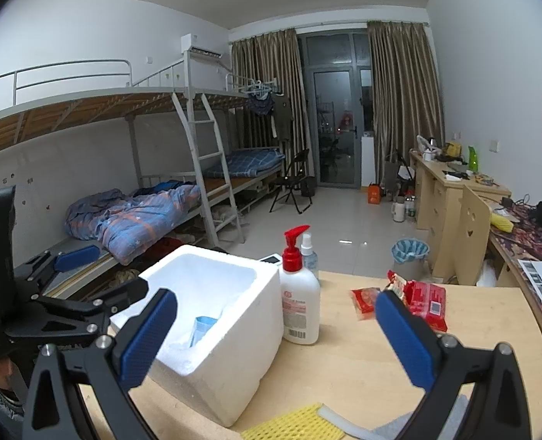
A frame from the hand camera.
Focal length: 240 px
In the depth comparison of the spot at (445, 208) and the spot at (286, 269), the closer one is the spot at (286, 269).
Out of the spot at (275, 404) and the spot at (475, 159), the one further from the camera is the spot at (475, 159).
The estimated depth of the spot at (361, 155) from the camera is 3.38 metres.
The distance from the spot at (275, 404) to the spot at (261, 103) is 2.90 metres.
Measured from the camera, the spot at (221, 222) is 2.14 metres away.
